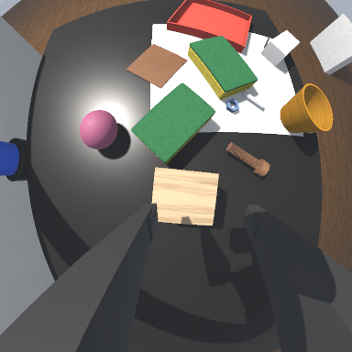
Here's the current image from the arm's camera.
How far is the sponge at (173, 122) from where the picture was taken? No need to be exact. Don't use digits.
twenty centimetres
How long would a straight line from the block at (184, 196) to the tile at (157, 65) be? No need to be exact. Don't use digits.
twenty-three centimetres
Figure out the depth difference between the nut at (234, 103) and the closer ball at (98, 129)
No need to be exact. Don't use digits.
five centimetres
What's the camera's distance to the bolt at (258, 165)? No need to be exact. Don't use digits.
twenty-two centimetres
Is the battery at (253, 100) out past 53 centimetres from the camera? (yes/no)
no
